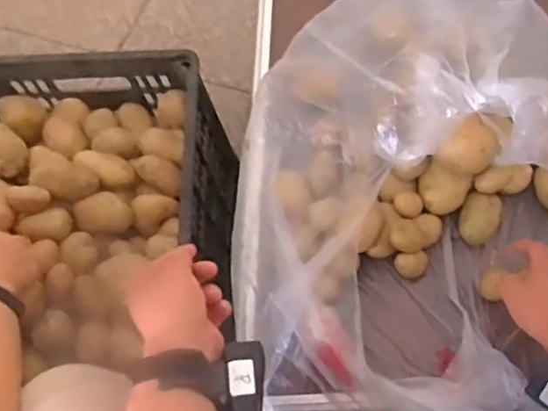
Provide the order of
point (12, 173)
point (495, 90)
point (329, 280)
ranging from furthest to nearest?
point (12, 173) > point (329, 280) > point (495, 90)

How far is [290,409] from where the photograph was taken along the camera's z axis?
2.397ft

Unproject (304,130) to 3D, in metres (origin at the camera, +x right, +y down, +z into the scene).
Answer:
(0.044, -0.098, 0.816)

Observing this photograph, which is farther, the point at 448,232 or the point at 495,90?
the point at 448,232

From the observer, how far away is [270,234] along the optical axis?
791mm

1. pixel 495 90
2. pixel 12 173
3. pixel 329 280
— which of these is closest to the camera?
pixel 495 90

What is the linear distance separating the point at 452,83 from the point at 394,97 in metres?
0.07

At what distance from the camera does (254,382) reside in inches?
20.47

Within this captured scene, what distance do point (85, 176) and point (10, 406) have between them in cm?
38.8

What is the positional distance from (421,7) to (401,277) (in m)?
0.34

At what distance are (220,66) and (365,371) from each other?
0.86 meters

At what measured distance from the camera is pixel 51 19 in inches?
57.90

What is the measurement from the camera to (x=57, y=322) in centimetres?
85.3

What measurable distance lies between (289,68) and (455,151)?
0.25 m

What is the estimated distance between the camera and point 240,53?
136.2 cm

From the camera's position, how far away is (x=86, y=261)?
34.92 inches

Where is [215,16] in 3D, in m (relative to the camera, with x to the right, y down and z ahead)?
(-0.116, -0.418, 1.435)

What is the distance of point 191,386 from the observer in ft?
1.71

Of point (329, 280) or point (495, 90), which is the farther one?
point (329, 280)

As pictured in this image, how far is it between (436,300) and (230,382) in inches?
12.95

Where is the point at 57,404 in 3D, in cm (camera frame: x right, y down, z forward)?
(-18.2, 17.5, 57.2)

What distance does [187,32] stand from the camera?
141.3 cm
